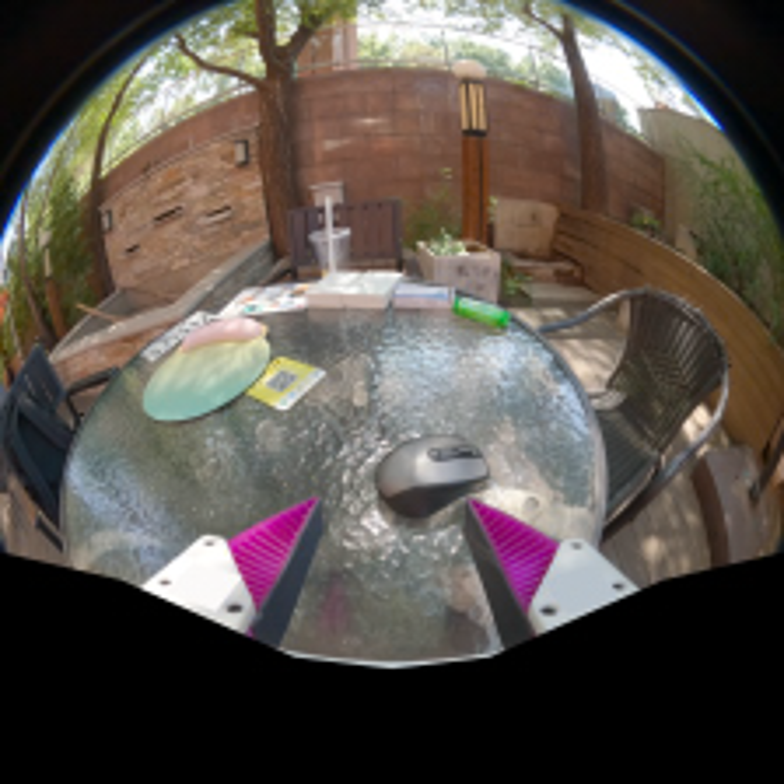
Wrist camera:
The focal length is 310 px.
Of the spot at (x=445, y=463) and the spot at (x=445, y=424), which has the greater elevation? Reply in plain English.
The one that's higher is the spot at (x=445, y=463).
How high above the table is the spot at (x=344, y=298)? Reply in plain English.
Relative to the table, the height of the spot at (x=344, y=298) is 1.9 centimeters.
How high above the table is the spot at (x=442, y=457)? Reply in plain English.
Relative to the table, the height of the spot at (x=442, y=457) is 3.3 centimeters.
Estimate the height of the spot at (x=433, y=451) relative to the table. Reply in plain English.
Relative to the table, the height of the spot at (x=433, y=451) is 3.4 centimeters.
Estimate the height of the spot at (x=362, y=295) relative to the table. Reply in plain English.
Measured up from the table, the spot at (x=362, y=295) is at 2.5 centimeters.
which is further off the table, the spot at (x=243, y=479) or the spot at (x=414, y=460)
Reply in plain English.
Of the spot at (x=243, y=479) and the spot at (x=414, y=460), the spot at (x=414, y=460) is higher.
